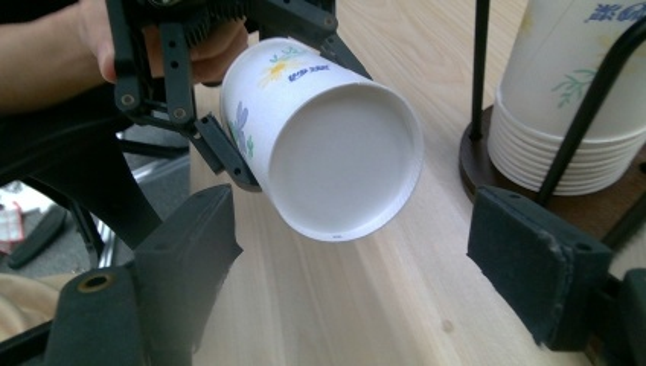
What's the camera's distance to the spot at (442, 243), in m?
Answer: Depth: 0.202 m.
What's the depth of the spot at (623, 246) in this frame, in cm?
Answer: That's 13.0 cm.
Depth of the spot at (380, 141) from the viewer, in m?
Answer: Approximately 0.106 m.
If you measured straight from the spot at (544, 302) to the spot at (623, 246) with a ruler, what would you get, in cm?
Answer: 9.5 cm or so.
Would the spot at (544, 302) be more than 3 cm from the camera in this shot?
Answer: Yes.
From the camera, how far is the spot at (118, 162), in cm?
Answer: 40.9 cm, roughly.
